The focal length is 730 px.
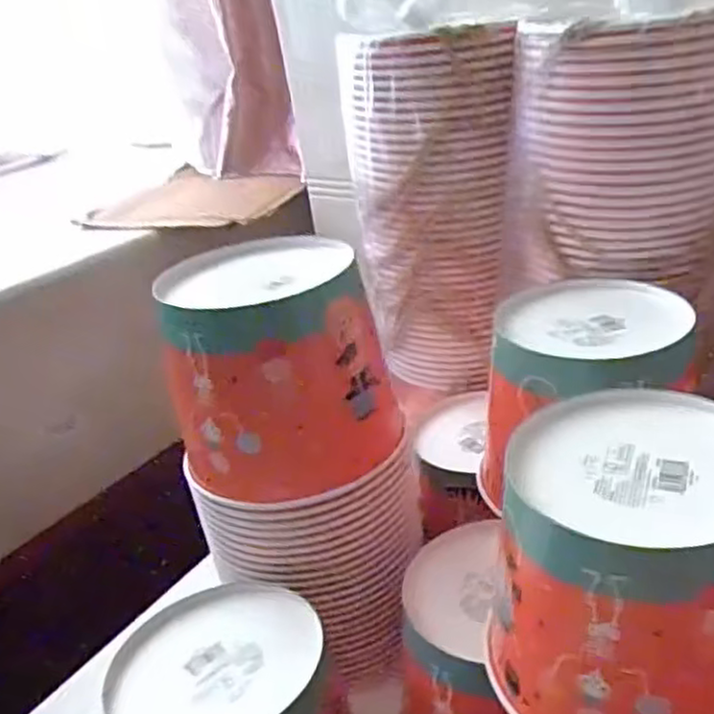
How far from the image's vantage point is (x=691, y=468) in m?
0.34

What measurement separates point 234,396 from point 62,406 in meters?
0.57

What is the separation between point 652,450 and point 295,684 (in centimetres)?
24.5

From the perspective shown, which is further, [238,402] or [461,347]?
[461,347]

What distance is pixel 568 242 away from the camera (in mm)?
565

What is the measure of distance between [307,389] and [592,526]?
22.1 centimetres

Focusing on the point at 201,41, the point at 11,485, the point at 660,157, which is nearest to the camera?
the point at 660,157

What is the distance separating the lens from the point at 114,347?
1.00m

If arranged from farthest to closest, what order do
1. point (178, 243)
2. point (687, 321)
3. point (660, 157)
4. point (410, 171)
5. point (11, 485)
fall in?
1. point (178, 243)
2. point (11, 485)
3. point (410, 171)
4. point (660, 157)
5. point (687, 321)

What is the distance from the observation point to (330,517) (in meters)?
0.51

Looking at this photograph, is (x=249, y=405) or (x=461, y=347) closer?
(x=249, y=405)

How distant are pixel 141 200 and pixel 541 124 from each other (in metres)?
0.81

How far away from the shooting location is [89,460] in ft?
3.23

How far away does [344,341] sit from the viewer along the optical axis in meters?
0.48

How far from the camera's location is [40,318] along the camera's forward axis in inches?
35.22

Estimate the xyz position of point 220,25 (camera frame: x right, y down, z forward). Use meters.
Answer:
(-0.194, -0.478, 1.140)

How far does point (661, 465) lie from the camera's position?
0.34 metres

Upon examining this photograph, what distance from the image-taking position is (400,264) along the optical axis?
68.1 cm

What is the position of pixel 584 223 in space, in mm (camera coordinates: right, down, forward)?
(174, -101, 554)

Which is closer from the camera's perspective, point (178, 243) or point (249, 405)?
point (249, 405)

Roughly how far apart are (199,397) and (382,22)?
37.7 centimetres

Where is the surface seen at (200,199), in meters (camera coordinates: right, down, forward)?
(-0.239, -0.241, 1.190)

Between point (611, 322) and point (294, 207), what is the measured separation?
668mm
